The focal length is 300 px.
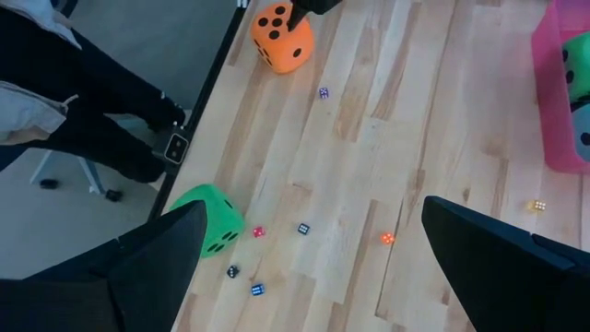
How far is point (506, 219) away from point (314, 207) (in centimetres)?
26.9

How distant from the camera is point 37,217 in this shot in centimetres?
144.1

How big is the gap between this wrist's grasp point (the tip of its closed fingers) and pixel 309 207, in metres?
0.357

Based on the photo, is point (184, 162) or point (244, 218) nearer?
point (244, 218)

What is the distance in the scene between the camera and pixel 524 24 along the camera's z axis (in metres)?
0.489

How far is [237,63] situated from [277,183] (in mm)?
242

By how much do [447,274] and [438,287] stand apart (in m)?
0.368

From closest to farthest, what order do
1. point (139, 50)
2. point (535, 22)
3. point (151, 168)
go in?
1. point (535, 22)
2. point (151, 168)
3. point (139, 50)

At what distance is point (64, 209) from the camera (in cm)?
142.8

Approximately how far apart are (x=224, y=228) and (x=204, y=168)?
13.2cm

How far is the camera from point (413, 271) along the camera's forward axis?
0.415 meters

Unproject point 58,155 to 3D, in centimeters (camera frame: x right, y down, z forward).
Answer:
(-119.4, -4.3, 151.7)

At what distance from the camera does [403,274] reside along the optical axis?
41.7cm

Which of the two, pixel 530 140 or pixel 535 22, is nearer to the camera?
pixel 530 140

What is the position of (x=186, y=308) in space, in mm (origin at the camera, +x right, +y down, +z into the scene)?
(-160, 217, 450)

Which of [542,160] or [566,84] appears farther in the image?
[542,160]

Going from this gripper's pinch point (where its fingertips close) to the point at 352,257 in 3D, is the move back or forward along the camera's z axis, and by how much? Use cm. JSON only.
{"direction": "forward", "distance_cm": 32.4}

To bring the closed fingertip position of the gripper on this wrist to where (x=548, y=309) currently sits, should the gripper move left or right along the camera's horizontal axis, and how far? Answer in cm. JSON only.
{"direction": "right", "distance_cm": 4.3}

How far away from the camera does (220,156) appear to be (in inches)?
20.03

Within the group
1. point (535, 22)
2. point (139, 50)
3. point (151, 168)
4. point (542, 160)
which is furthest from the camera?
point (139, 50)

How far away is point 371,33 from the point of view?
0.529 meters

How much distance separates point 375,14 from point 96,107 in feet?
2.841

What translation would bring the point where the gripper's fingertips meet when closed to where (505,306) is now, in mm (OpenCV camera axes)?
(41, 16, -37)

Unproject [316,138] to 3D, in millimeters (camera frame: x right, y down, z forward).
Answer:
(39, -41, 491)

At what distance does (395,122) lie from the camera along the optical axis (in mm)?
478

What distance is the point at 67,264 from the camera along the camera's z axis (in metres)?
0.063

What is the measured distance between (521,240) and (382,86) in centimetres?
46.1
